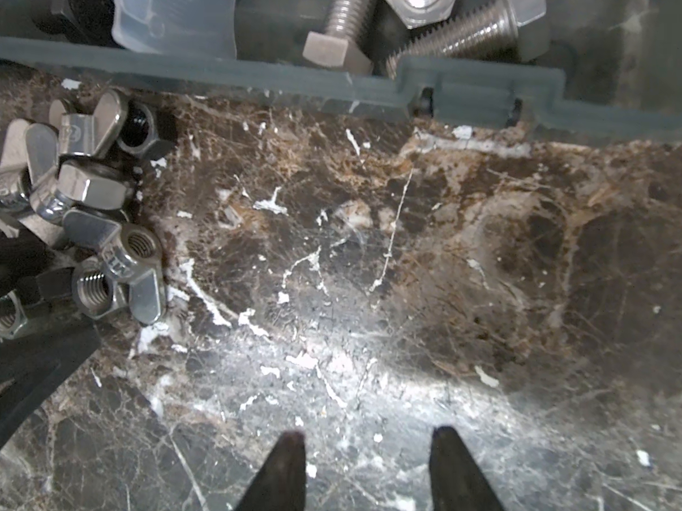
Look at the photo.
Q: If you swept your gaze across the photo from one side edge to the other, which edge, left or right, should you start from to reach the nuts seen at (91,190) as early as possible?
A: left
Q: Which side of the nuts seen at (91,190) do I nudge, right or left, so it ends up closer to the middle of the image?
A: left
